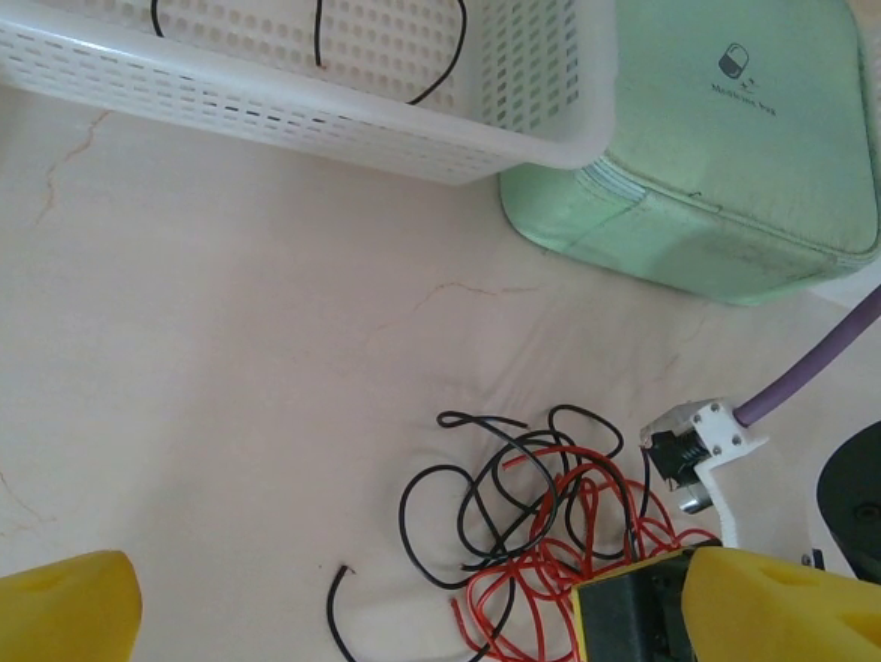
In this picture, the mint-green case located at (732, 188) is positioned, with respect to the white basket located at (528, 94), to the right.
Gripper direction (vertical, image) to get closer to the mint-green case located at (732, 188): up.
